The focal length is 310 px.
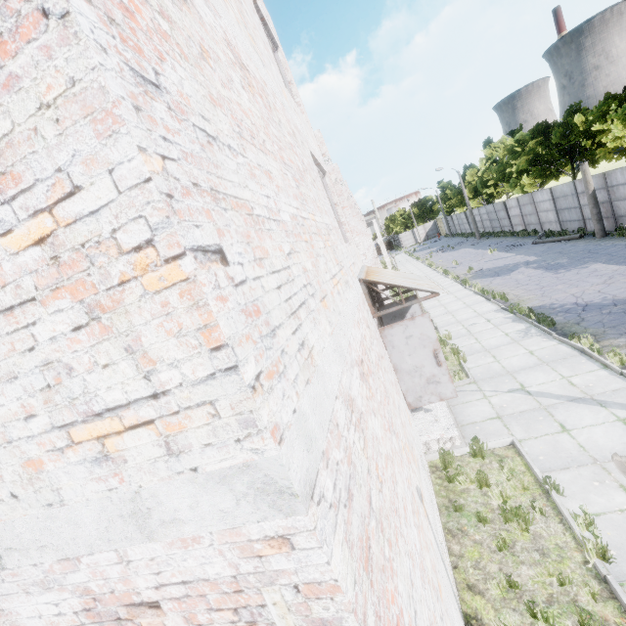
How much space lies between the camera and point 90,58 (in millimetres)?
1055

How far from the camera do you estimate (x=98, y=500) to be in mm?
1551

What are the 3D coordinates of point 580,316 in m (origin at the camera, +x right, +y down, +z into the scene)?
(9.57, 0.12, 11.20)

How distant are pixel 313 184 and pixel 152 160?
4.49 m

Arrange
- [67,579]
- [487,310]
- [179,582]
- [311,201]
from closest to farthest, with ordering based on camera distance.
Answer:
[179,582] < [67,579] < [311,201] < [487,310]

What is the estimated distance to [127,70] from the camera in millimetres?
1203

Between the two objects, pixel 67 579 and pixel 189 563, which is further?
pixel 67 579

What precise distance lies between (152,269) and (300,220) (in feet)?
7.53

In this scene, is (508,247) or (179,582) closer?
(179,582)

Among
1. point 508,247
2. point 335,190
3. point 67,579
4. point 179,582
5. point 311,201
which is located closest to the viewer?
point 179,582

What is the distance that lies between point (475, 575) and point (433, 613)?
278cm

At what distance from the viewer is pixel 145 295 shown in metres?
1.23

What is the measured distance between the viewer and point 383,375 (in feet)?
17.7

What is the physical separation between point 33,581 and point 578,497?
7.26 metres

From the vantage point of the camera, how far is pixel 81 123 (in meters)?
1.11

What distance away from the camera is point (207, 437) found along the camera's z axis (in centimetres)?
133

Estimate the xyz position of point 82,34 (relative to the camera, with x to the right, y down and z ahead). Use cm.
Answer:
(-77, -93, 104)

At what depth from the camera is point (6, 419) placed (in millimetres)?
1540

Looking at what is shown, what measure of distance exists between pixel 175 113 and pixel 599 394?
388 inches

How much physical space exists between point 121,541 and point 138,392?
0.88m

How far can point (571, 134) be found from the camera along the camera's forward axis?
27.4 metres

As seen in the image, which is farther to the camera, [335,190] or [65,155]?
[335,190]

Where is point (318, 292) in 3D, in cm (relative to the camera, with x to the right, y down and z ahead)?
(5, -19, 291)
